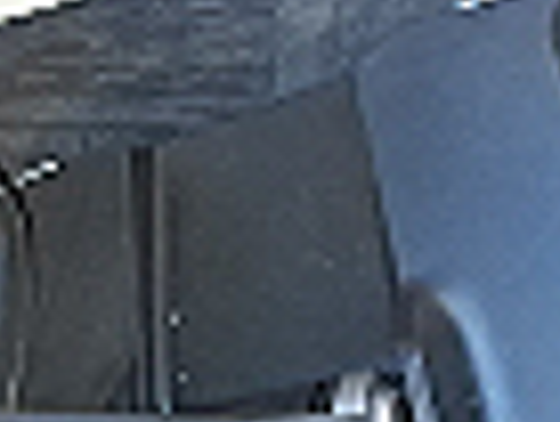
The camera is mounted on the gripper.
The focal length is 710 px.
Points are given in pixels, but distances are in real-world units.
Operator: Measure the spot at x=12, y=150 to the spot at x=20, y=117, straight line. Reply in plain English.
Robot: A string stretched from the spot at x=12, y=150 to the spot at x=20, y=117 would measure 4.4 centimetres.
Operator: At what distance from the camera does the spot at x=271, y=77 appear? Reply in plain English.
Robot: The distance from the camera to the spot at x=271, y=77 is 84.8 centimetres.
Operator: Are the camera and the spot at x=36, y=142 less than 40 centimetres apart? Reply YES or NO.
Robot: NO
Operator: Estimate the distance between the camera and the spot at x=12, y=150. Reply in plain English.
Robot: The distance from the camera to the spot at x=12, y=150 is 91.2 centimetres.
